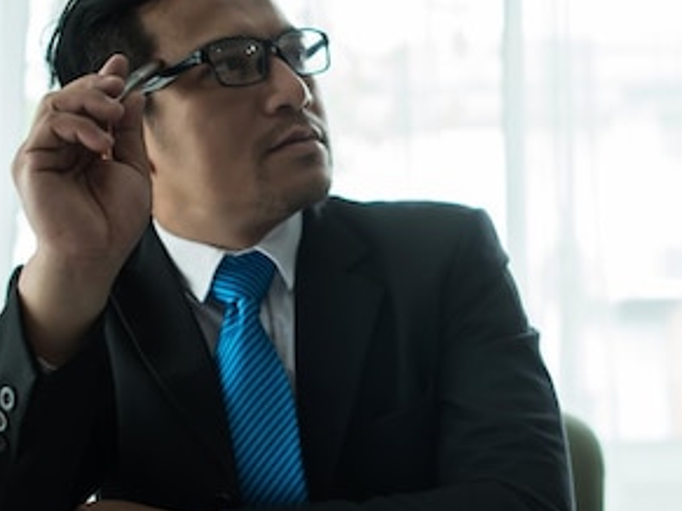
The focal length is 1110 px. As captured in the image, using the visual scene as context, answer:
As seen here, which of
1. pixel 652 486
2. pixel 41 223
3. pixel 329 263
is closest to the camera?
pixel 41 223

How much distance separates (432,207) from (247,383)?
45cm

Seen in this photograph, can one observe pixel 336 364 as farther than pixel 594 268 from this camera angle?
No

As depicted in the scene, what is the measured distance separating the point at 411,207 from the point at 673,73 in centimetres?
161

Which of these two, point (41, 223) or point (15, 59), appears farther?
point (15, 59)

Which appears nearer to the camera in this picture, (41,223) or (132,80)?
(41,223)

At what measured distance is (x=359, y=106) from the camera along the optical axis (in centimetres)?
308

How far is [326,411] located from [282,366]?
0.08 meters

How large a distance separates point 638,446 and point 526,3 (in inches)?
48.9

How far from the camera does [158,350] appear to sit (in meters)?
1.39

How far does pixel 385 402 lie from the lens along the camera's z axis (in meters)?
1.43

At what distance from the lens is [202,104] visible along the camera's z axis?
1.67m

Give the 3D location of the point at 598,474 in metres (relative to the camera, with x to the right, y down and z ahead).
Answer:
(0.37, 0.32, 1.57)

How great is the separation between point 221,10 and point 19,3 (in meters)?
1.76

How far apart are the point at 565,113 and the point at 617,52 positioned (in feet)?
0.84

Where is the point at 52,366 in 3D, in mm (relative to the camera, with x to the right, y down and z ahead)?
(-305, 120, 1237)

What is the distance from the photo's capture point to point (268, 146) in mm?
1623

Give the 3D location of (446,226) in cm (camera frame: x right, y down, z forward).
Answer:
(15, -4, 161)

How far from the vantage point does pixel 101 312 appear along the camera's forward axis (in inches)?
50.0

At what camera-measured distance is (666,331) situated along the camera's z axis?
2.88 m

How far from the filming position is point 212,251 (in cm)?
155

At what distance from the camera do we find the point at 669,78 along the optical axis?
299 centimetres

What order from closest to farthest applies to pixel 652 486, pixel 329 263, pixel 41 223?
1. pixel 41 223
2. pixel 329 263
3. pixel 652 486
